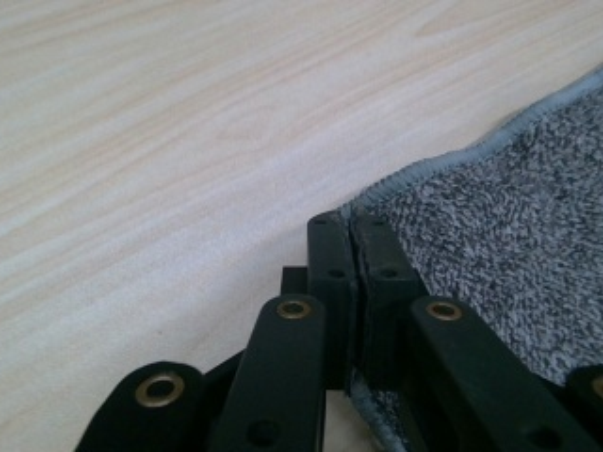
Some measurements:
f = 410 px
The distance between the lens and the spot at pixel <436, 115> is 14.1 centimeters.
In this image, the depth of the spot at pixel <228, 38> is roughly 15.4 centimeters.
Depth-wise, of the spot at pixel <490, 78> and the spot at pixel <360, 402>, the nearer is the spot at pixel <360, 402>.
